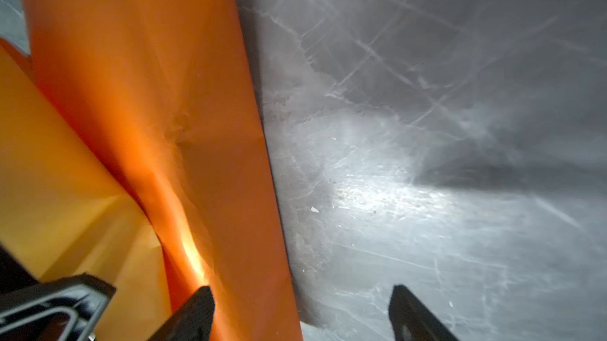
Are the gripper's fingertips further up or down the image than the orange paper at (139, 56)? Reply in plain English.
In the image, the gripper's fingertips appear further down.
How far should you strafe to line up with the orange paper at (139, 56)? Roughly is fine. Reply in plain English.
Just about 74 mm left.
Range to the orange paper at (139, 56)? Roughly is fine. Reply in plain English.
Maybe 106 mm.
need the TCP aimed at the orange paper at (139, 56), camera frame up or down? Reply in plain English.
Up.
